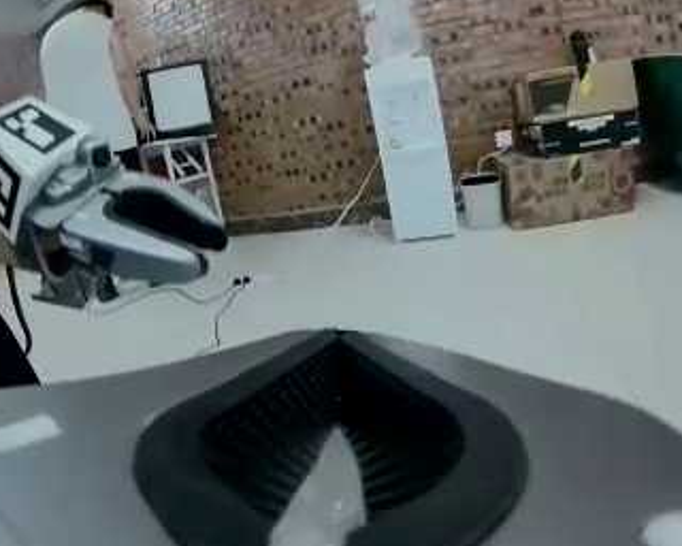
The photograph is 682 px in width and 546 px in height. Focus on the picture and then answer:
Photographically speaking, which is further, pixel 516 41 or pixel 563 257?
pixel 516 41

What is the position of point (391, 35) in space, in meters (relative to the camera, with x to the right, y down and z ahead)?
(0.226, -1.019, 1.133)

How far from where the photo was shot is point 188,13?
1.627 meters

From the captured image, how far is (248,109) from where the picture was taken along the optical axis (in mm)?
1864

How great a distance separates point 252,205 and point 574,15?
233.4 cm

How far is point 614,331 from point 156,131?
2.289 m

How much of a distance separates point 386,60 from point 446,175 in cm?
58.2

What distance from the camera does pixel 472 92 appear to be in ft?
4.825

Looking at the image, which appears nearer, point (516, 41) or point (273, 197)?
point (516, 41)

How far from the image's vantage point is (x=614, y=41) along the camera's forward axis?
1.106 metres

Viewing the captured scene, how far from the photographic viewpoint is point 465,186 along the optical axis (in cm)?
141.2

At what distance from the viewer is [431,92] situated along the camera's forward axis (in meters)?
1.187

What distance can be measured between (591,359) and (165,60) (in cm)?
281.8

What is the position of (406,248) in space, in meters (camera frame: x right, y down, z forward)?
(0.301, -0.107, 1.488)

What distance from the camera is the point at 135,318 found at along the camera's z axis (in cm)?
131.2

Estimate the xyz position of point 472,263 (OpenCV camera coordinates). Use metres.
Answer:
(0.506, -0.022, 1.217)

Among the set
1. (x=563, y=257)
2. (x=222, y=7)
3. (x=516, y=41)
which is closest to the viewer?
(x=563, y=257)

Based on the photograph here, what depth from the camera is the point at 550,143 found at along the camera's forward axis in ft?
3.859

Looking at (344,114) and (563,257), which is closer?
(563,257)

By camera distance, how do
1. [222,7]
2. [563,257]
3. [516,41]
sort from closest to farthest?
[563,257], [516,41], [222,7]

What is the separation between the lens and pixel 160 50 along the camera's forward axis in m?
1.807

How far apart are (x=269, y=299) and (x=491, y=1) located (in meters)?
1.858

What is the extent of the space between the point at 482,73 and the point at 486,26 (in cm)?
26.4
